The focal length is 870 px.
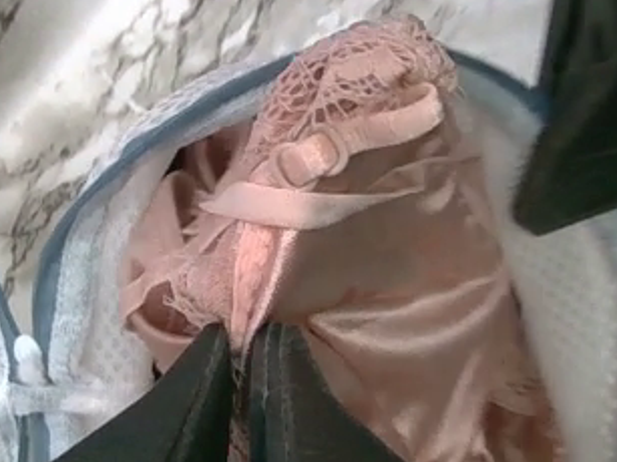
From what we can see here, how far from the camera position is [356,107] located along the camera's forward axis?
146 mm

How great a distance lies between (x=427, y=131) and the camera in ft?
0.496

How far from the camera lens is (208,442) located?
92 mm

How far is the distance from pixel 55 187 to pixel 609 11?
9.18 inches

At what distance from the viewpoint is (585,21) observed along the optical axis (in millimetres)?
171

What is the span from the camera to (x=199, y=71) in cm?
34.3

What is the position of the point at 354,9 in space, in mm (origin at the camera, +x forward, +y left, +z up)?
(352, -18, 89)

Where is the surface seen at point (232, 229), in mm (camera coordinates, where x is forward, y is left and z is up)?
(147, 13, 0)

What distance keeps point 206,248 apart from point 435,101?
1.84 inches

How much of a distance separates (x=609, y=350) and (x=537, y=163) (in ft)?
0.188

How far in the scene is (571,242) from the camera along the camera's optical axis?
0.238m

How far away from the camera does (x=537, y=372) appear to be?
23.9 centimetres

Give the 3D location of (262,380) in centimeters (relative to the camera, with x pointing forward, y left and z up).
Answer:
(11.4, 0.6, -2.0)

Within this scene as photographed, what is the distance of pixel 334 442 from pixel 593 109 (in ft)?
0.391

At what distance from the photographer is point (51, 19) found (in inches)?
13.60

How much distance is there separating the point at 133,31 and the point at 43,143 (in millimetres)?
58

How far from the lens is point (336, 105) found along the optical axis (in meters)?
0.146
